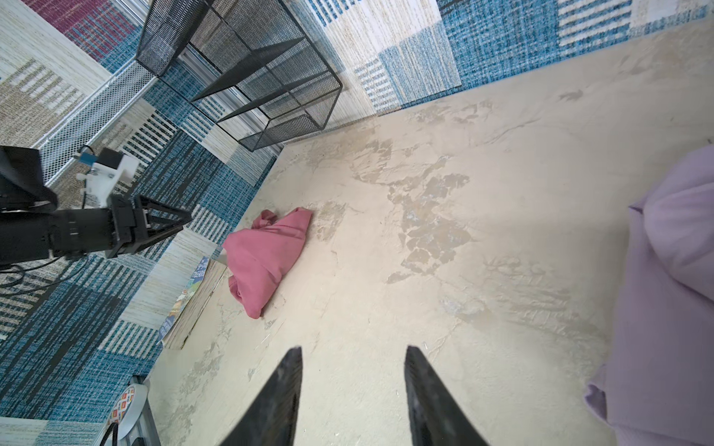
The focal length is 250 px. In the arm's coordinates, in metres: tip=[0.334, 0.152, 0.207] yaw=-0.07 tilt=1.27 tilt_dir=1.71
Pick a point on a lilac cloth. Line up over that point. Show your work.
Lilac cloth: pixel (650, 391)
Going straight down, the gripper lands at: (480, 417)
Offset right in the image ≈ 0.102 m
Offset up in the image ≈ -0.001 m
Image right, in the arm's axes = (cos(yaw), sin(yaw)) = (cos(-0.07), sin(-0.07)) = (0.998, -0.070)
Image up, in the arm's axes = (-sin(yaw), cos(yaw)) = (0.070, 0.998)
Move = offset right × image right + offset up × image up = 0.102 × (0.998, -0.070) + (-0.001) × (0.070, 0.998) = (0.102, -0.008) m
Target = tip + move = (0.334, 0.152) + (0.102, -0.008) = (0.436, 0.144) m
Length of the move = √(0.102² + (-0.008)²) = 0.102 m
Lined up to begin with (within 0.02 m)? 0.102 ≥ 0.02, so no
